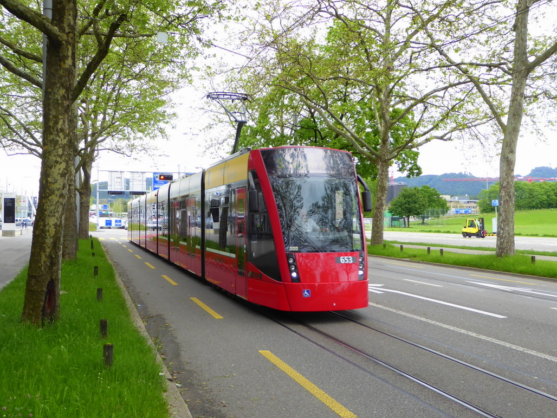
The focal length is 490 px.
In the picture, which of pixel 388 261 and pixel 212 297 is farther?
pixel 388 261

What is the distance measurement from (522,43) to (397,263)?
31.3 ft

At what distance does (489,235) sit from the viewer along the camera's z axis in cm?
5031

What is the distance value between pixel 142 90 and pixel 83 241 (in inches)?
506

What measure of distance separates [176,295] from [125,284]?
2.62 meters

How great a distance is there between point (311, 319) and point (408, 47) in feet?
36.3

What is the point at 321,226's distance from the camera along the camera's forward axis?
8731mm

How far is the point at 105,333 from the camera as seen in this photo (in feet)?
21.6

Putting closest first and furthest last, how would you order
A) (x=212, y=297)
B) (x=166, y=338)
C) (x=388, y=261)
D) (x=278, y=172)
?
(x=166, y=338) < (x=278, y=172) < (x=212, y=297) < (x=388, y=261)

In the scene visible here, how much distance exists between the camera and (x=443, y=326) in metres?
8.23

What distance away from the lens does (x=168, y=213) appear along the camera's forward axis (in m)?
19.0

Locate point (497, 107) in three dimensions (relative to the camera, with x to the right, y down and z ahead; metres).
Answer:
(9.94, -4.59, 22.35)

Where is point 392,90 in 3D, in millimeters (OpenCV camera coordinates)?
(5455, -5671, 23547)

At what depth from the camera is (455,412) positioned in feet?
15.2

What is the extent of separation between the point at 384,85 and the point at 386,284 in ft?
38.4

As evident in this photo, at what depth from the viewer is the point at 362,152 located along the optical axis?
1051 inches

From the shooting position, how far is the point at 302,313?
379 inches

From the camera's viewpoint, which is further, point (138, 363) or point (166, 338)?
point (166, 338)

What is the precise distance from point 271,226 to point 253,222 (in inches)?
25.0

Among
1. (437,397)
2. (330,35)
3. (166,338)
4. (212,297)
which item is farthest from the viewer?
(330,35)

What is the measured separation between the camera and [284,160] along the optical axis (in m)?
9.09

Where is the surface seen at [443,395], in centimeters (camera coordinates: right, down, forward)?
(172, 194, 504)

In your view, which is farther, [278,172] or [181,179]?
[181,179]
